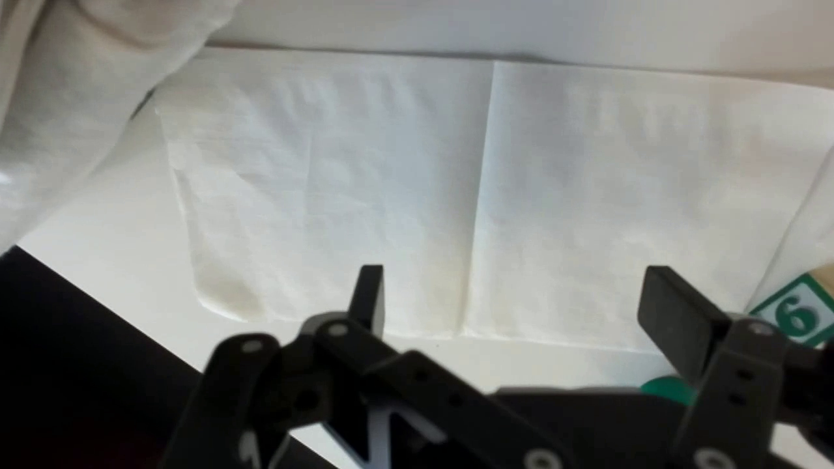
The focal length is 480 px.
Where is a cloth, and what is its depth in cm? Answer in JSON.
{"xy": [517, 180], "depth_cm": 18.4}
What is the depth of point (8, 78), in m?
0.07
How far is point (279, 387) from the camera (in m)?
0.11
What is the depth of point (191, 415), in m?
0.09
